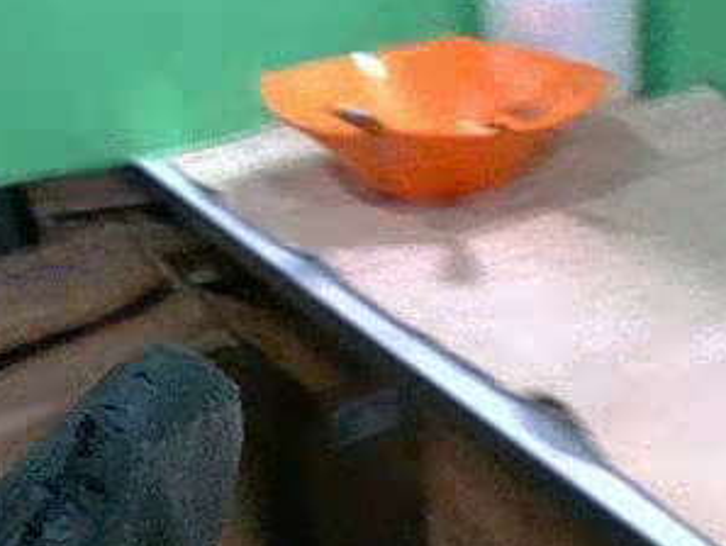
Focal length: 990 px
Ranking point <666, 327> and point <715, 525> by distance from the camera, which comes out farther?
Point <666, 327>, it's more distant.
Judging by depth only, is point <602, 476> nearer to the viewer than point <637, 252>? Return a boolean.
True
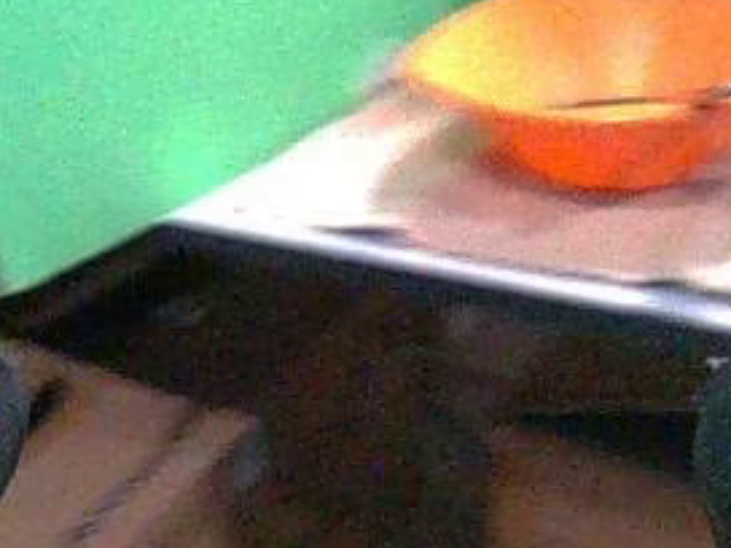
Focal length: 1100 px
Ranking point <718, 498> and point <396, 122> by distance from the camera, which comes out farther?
Point <396, 122>, it's more distant.
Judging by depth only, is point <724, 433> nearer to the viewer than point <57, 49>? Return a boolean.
True
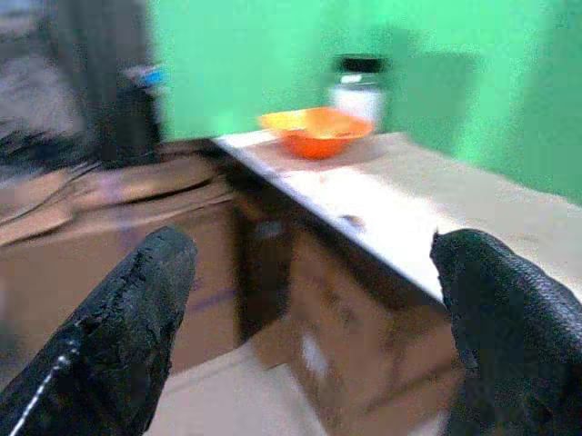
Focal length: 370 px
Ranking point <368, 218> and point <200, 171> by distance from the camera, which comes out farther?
Point <200, 171>, it's more distant.
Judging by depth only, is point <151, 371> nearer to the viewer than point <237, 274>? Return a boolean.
True
